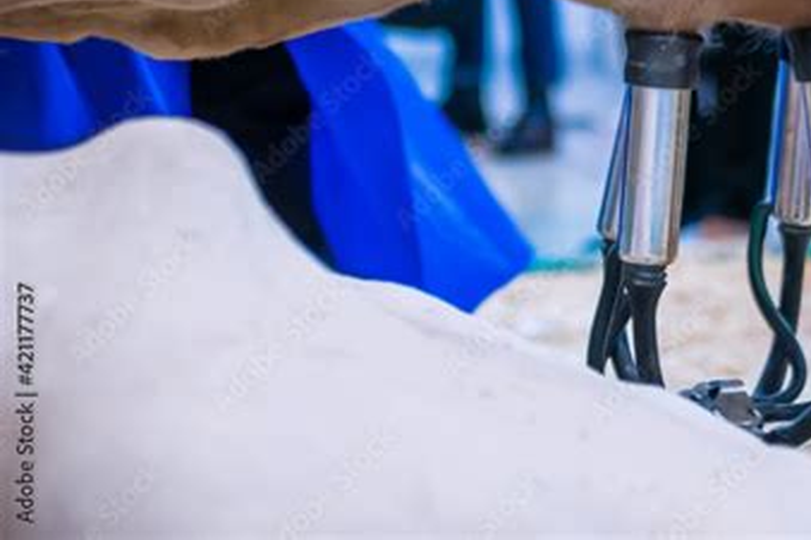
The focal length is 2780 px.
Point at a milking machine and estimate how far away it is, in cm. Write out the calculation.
Position in the image: (793, 204)
Edges: (697, 37), (783, 443)
Span in pixels = √((783 − 697)² + (443 − 37)²) = 415 px
Real span ≈ 30.8 cm
Depth = focal length × real span / span in pixels = 2780 × 30.8 / 415 = 206.3 cm
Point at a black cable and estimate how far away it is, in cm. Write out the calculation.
Position in the image: (773, 309)
Edges: (752, 211), (793, 400)
Span in pixels = √((793 − 752)² + (400 − 211)²) = 193 px
Real span ≈ 14.7 cm
Depth = focal length × real span / span in pixels = 2780 × 14.7 / 193 = 211.7 cm
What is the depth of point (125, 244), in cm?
128.0
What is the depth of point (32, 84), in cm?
220.3
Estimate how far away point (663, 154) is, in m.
2.034
